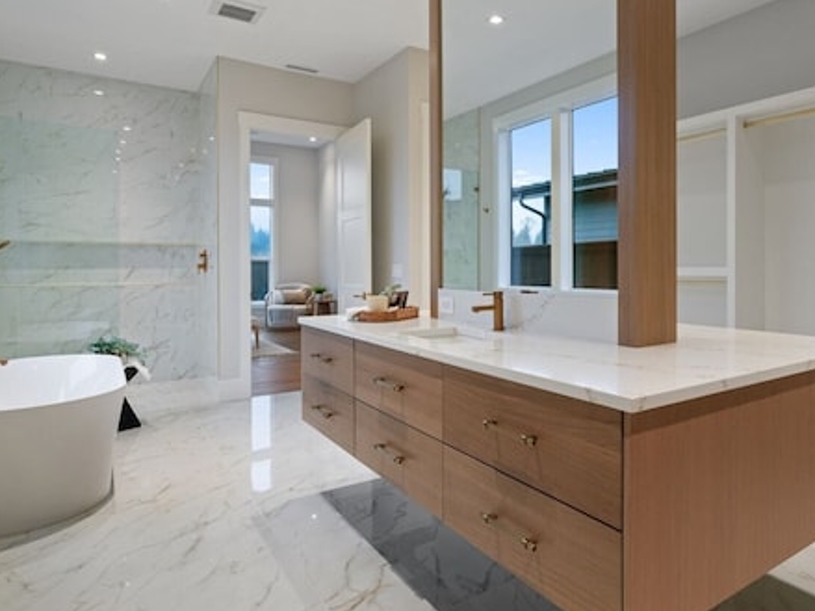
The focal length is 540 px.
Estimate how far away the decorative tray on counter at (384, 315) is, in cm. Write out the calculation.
Edge pixels: (350, 317), (419, 313)
Real size ≈ 30.5 cm
Size in pixels = sqrt((419 - 350)^2 + (317 - 313)^2) = 69 px
Distance = focal length * real size / size in pixels = 540 * 30.5 / 69 = 238.7 cm
